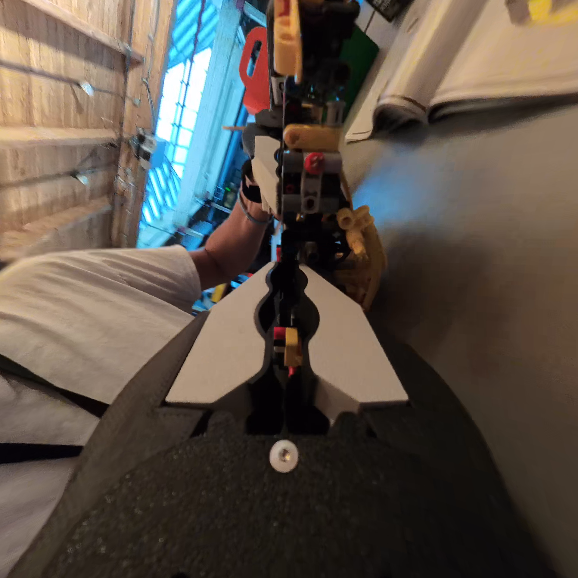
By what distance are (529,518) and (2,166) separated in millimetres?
4656

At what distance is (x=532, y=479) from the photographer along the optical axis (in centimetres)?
8.5

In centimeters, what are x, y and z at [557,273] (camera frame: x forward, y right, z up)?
(9.8, 10.8, 0.6)

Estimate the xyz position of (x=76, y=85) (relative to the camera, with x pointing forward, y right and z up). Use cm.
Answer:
(325.8, -285.7, 273.2)

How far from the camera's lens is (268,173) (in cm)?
20.6

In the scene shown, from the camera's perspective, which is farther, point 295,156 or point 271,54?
point 271,54

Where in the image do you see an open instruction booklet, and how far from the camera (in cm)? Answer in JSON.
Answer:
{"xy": [453, 72], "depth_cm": 17.0}

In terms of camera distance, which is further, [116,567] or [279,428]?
[279,428]

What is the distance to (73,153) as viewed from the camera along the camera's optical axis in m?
3.755

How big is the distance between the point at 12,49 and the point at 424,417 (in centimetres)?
446.0

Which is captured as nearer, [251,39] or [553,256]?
[553,256]

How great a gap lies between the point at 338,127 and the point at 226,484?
128 mm

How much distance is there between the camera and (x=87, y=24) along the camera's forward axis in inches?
110.94

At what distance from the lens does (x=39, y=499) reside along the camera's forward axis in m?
0.211

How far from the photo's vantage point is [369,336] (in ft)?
0.275

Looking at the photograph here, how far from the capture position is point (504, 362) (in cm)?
10.4

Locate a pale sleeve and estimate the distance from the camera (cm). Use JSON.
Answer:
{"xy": [94, 297], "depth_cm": 34.4}

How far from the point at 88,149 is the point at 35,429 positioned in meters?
5.450

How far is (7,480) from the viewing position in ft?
0.680
